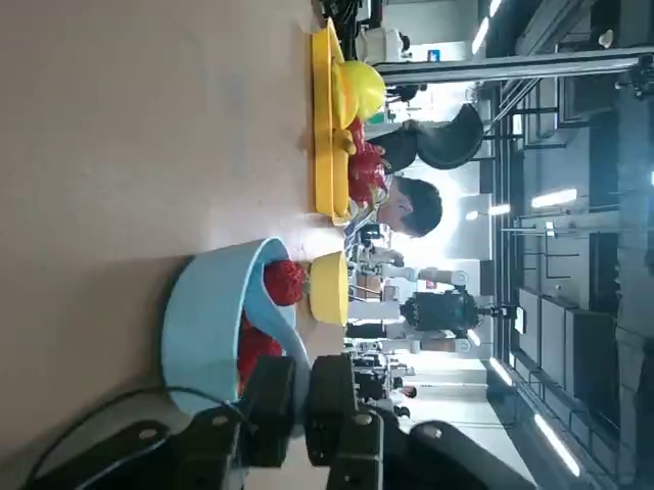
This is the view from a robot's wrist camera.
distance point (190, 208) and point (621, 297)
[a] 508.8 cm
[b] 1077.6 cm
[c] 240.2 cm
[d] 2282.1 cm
a
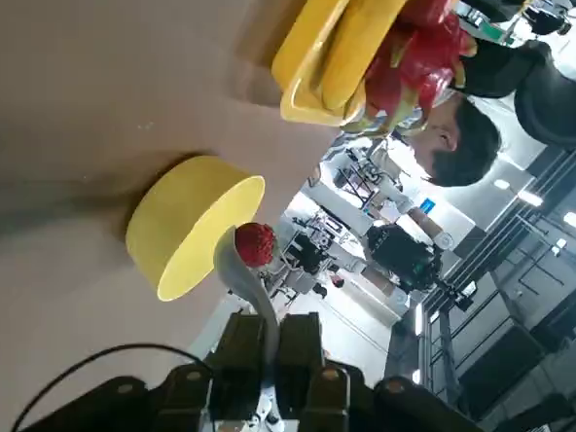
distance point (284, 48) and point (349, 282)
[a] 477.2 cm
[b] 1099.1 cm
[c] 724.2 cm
c
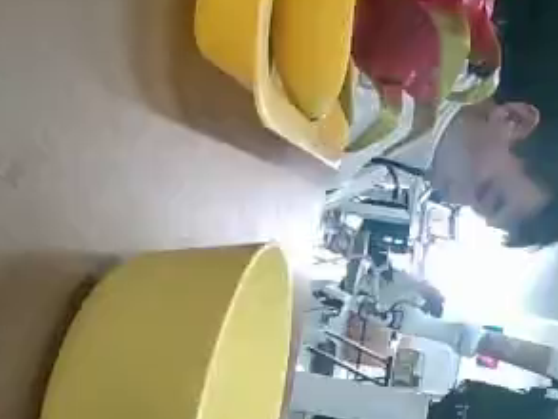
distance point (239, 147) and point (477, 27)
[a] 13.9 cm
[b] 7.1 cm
a
